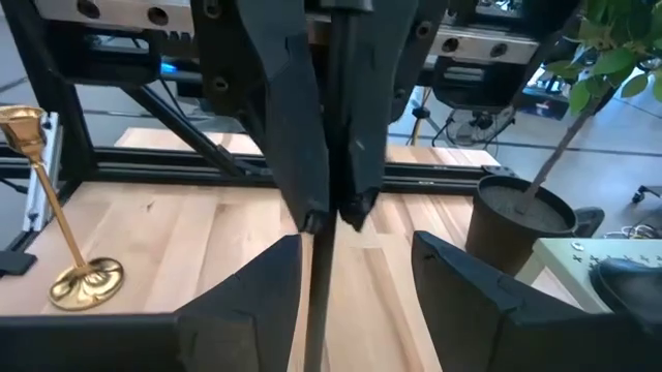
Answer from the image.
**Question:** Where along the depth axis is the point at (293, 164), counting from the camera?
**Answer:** About 76mm from the camera.

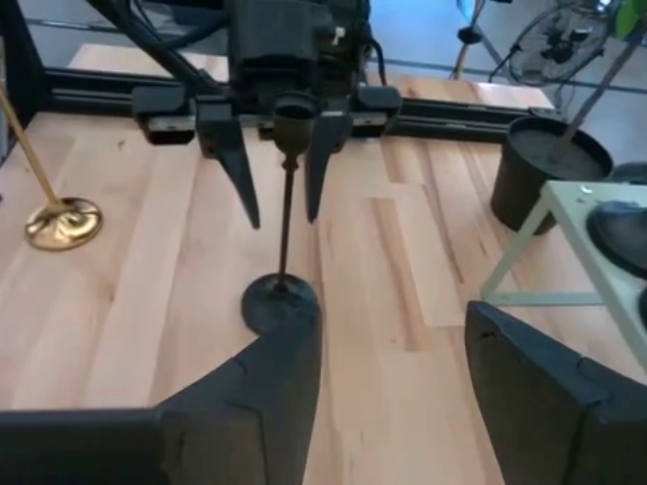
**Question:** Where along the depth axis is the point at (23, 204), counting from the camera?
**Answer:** About 455mm from the camera.

